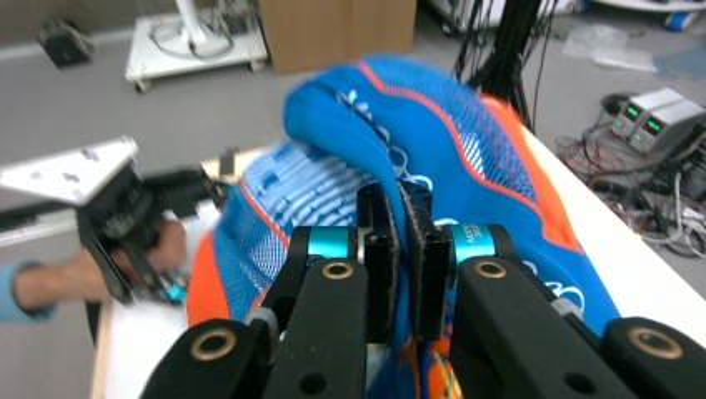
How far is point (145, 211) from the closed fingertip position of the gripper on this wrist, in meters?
0.270

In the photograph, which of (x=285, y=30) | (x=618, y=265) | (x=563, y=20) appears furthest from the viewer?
(x=563, y=20)

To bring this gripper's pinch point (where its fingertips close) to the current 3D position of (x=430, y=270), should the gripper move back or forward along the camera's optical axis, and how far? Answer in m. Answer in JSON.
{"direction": "back", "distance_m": 0.029}

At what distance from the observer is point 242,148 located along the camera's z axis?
1.492 m

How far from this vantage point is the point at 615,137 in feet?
4.887

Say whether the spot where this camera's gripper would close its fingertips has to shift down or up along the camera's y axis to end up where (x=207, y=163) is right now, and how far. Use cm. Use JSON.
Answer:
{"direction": "up", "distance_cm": 5.8}

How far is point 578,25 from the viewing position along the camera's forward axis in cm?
213.0

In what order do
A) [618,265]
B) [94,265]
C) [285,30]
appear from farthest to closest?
[285,30] > [618,265] > [94,265]

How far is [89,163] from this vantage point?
269 mm

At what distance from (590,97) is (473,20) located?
0.953 metres

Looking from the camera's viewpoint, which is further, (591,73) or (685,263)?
(591,73)

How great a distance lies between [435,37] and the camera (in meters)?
2.033

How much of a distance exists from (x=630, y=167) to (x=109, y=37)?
276.2 centimetres

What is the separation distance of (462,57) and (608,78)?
111.9 cm

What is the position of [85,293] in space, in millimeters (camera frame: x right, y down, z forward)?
(-245, 87, 330)

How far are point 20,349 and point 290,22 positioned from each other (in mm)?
1528

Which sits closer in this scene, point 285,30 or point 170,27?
point 285,30

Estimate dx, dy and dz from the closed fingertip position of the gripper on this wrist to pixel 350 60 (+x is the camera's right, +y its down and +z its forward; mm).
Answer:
(-21, -720, 1751)

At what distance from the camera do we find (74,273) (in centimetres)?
32.4

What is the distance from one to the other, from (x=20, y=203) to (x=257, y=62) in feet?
3.755

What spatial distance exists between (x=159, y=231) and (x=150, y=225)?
0.73 inches

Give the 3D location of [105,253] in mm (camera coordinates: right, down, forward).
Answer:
(-194, 43, 283)

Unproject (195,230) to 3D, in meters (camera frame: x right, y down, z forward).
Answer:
(-0.185, 0.037, 0.425)

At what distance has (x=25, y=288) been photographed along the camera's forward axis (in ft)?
1.088

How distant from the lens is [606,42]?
1.992 meters

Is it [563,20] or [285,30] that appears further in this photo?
[563,20]

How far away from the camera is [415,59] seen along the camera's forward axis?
1886mm
